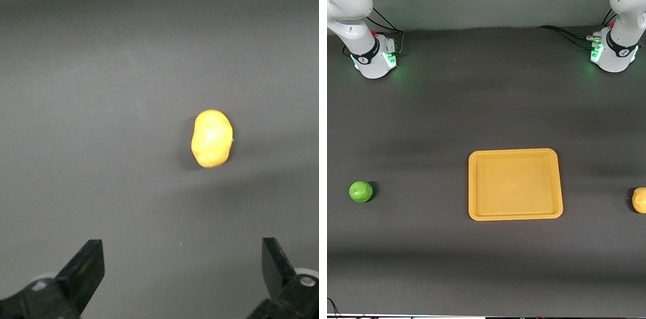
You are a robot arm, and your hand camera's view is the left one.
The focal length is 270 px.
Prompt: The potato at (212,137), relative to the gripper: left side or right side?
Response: right

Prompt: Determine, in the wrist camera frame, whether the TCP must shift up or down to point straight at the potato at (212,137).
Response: up

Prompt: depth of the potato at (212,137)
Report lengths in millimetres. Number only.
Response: 427

